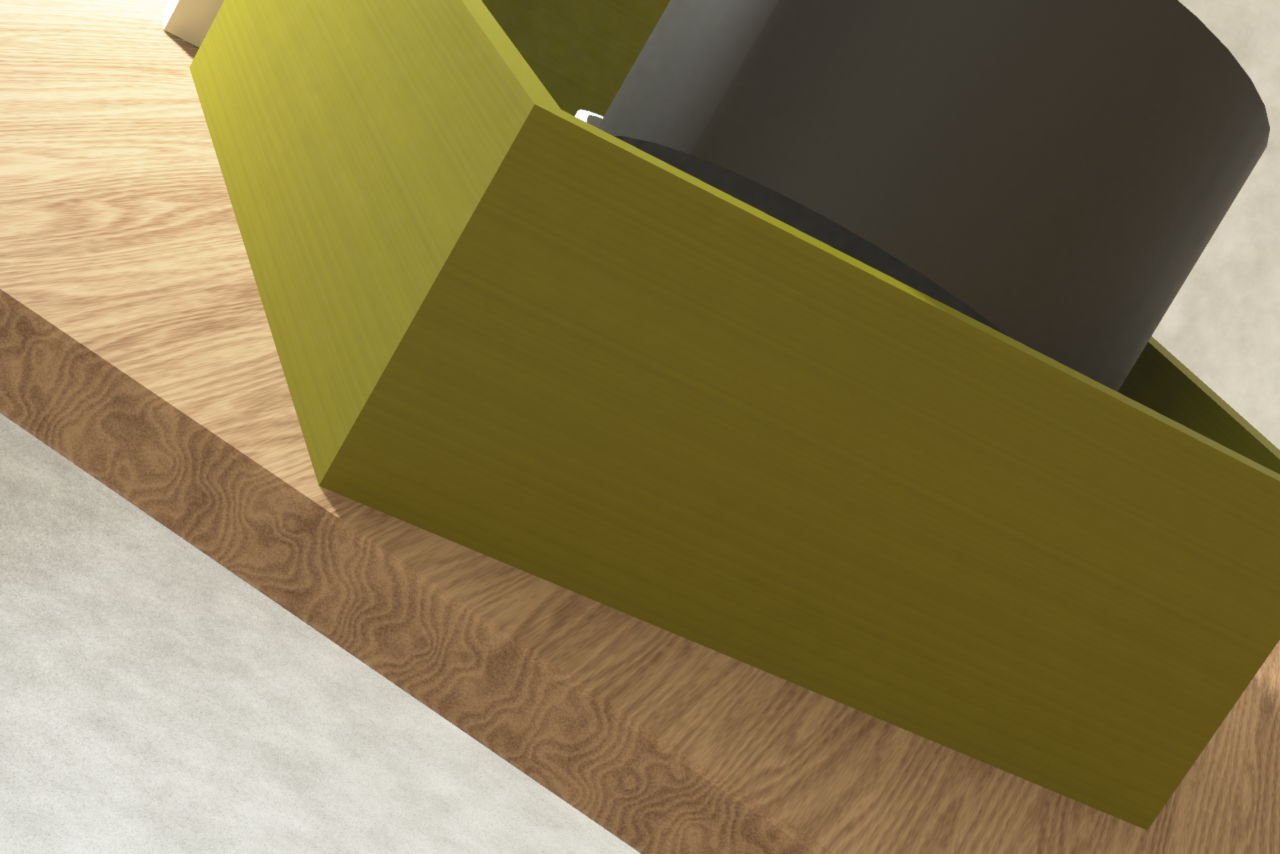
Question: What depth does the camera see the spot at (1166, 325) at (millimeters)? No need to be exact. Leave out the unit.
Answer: 3681

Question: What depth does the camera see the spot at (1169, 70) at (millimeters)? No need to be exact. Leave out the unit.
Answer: 768

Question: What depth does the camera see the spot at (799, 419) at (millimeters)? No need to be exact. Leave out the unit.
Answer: 710

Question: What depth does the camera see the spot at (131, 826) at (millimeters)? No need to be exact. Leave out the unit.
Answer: 2234

